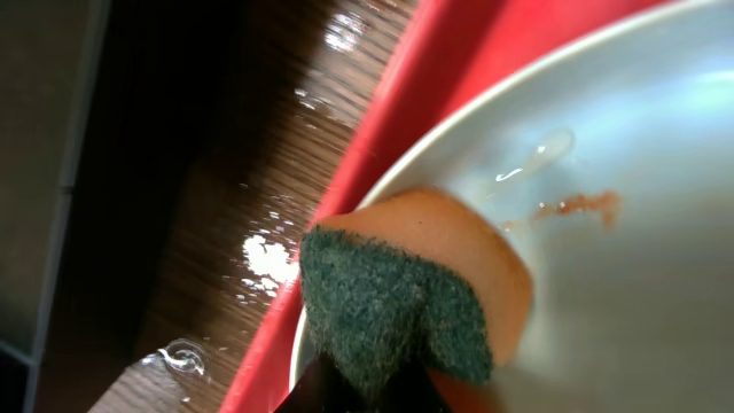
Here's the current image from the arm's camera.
How far is the sponge @ x=390, y=304 located from point x=131, y=316?
about 91 millimeters
How far is point x=595, y=298 located from point x=610, y=384?
about 25 millimeters
How far is point x=197, y=250 located from point x=455, y=282?
about 80 millimeters
How far is point x=422, y=200 located from point x=326, y=335?
about 35 millimeters
Compute the depth of the sponge @ x=390, y=304 in camera coordinates.
about 72 millimeters
I'd like the distance from the camera to point x=326, y=335.
about 73 millimeters
What's the z-distance of point x=131, y=316 from the camera?
about 115 millimeters
